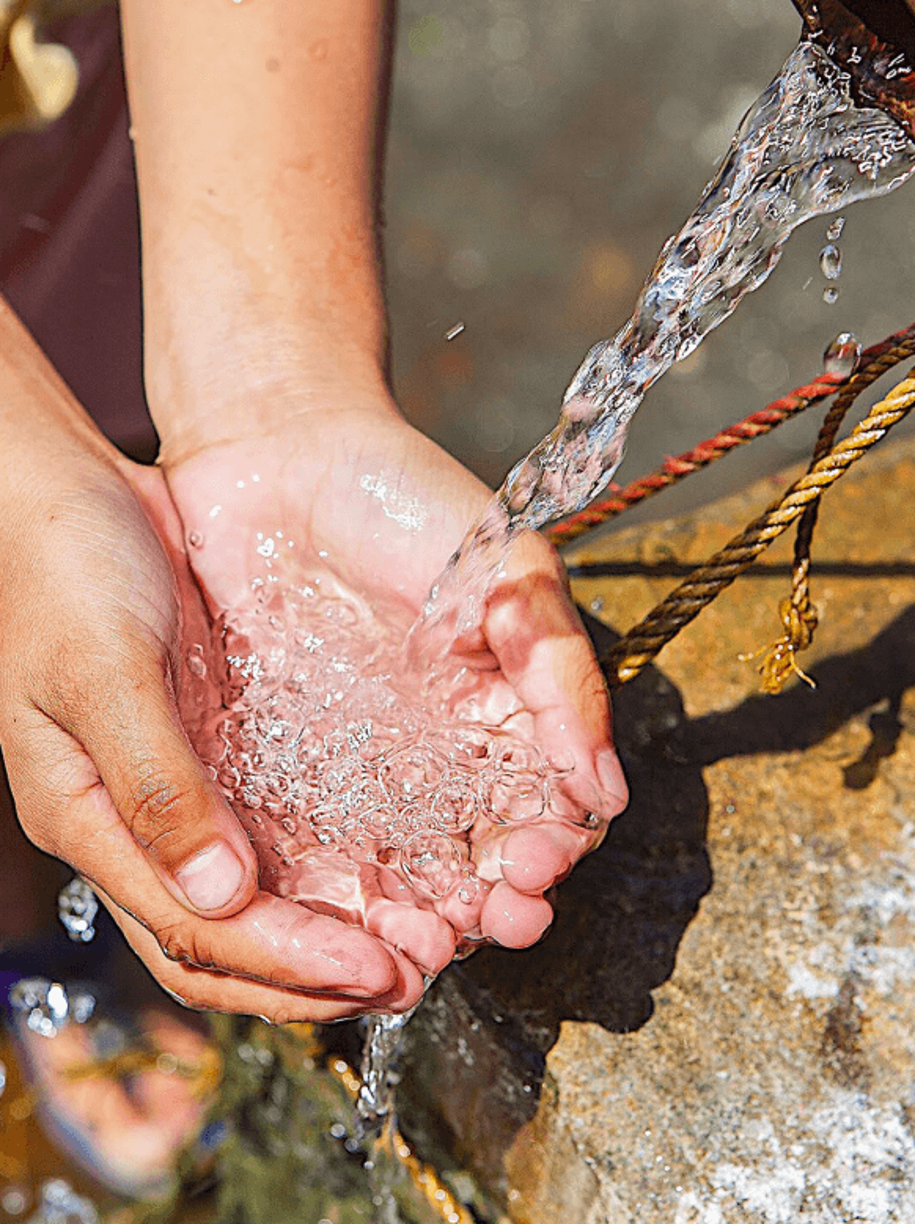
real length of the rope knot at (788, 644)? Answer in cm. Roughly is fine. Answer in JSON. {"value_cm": 4}
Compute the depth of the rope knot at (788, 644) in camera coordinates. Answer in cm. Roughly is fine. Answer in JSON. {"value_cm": 61}
